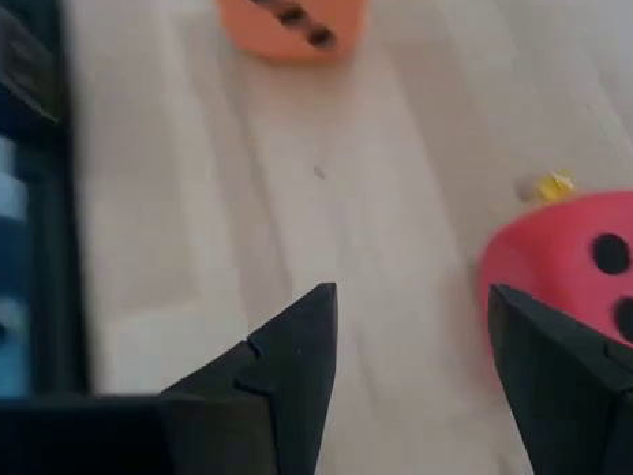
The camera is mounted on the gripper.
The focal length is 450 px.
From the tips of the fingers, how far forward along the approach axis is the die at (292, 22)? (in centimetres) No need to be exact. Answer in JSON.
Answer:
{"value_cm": 18}
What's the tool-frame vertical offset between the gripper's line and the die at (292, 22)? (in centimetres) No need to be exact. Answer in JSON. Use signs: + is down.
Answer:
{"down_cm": -8}
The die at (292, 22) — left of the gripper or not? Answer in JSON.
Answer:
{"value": true}
